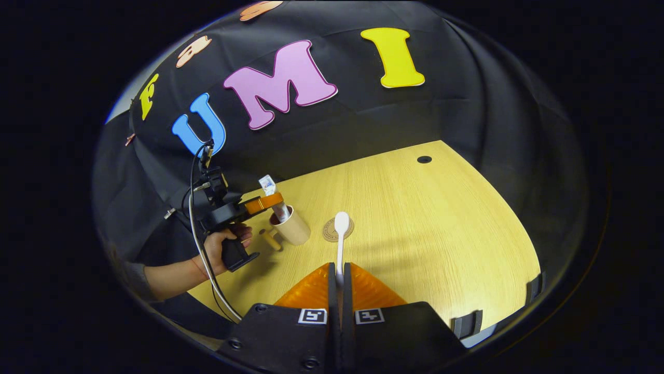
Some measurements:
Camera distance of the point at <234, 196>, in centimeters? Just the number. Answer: 84.7
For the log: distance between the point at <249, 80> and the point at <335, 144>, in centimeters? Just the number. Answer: 44.2
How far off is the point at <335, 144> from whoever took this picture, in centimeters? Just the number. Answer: 63.6
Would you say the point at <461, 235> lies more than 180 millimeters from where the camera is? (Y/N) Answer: Y
